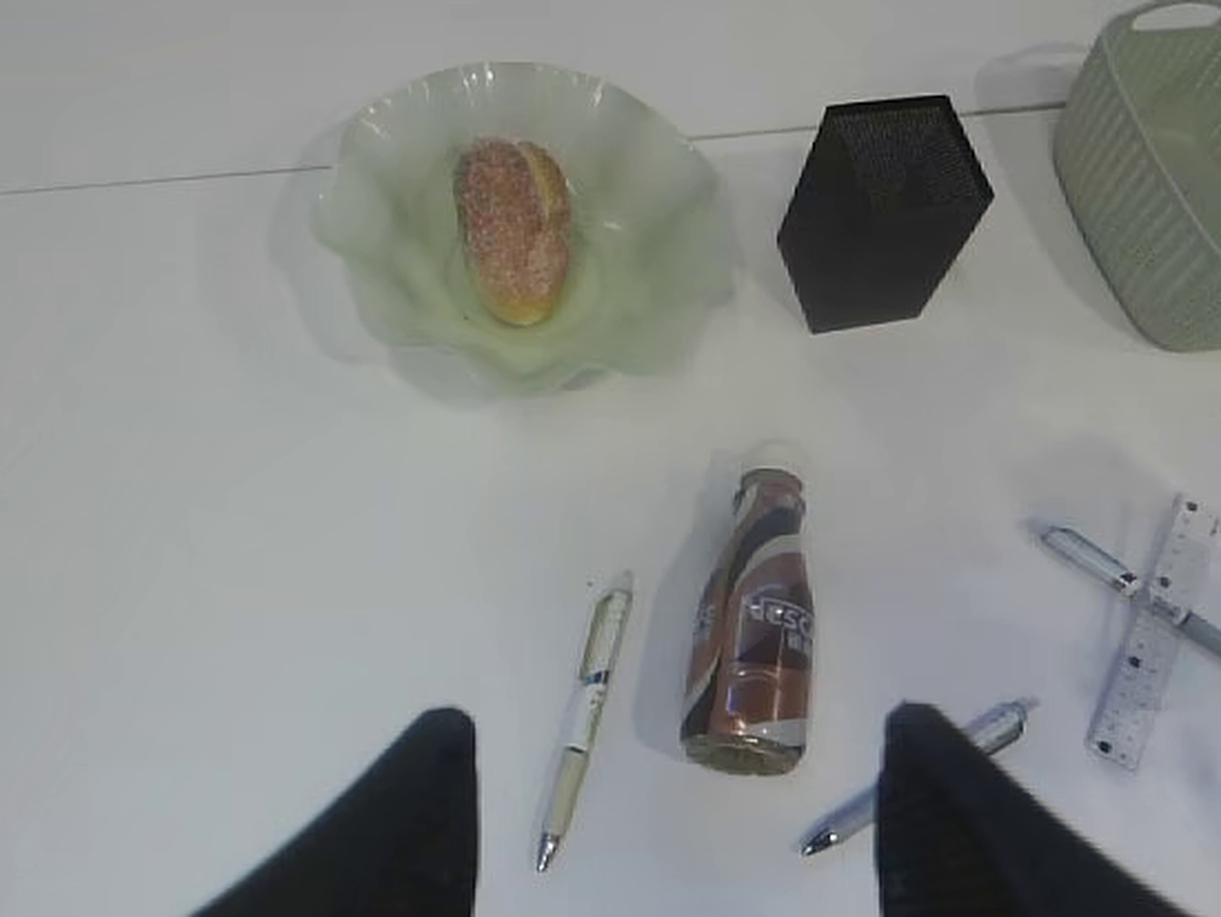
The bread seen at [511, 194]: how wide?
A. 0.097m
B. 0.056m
B
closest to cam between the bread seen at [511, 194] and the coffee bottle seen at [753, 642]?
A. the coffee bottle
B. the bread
A
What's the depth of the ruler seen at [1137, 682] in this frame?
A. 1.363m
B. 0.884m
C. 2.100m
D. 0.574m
D
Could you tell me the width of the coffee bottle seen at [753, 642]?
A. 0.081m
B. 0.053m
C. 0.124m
B
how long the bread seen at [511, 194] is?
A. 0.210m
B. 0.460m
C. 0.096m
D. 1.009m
C
